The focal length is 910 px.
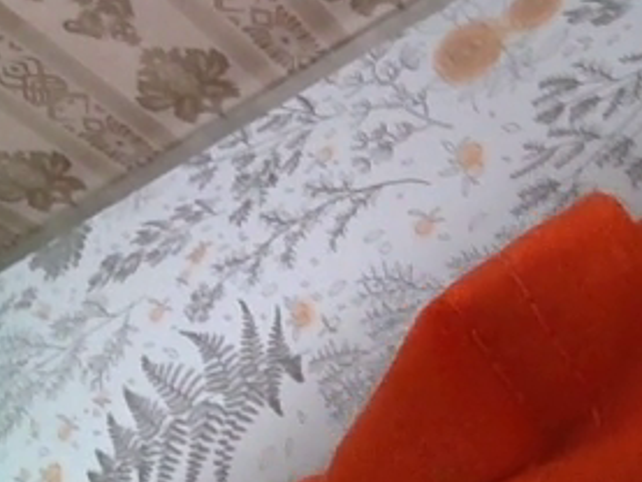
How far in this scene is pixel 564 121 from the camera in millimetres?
426

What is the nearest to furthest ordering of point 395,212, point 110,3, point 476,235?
point 476,235 < point 395,212 < point 110,3

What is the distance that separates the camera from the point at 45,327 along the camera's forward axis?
1.941 feet

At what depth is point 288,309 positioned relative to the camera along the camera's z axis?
47.6 centimetres

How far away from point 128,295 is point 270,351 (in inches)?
5.02

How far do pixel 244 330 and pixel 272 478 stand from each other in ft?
0.28

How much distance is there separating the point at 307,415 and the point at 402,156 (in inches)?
5.62

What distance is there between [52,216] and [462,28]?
1.133 feet

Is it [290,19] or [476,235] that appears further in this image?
[290,19]

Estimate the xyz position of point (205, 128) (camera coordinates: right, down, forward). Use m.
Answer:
(-0.078, -0.075, 0.605)

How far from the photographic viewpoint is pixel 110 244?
23.25 inches

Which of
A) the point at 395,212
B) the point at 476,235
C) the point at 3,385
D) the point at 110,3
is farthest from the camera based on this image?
the point at 3,385

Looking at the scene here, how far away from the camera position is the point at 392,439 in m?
0.08

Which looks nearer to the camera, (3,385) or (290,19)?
(290,19)

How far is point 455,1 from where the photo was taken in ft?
1.68

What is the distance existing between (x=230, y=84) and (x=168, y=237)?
4.31 inches

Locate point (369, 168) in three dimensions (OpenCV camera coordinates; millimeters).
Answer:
(26, -39, 486)

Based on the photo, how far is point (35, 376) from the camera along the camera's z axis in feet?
1.89

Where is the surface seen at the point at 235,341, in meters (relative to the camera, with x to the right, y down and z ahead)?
(-0.046, 0.054, 0.489)

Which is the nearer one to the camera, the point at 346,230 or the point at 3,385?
the point at 346,230

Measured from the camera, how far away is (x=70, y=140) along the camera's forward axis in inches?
24.09

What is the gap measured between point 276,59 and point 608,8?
21.7cm

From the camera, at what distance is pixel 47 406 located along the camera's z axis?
1.819 ft
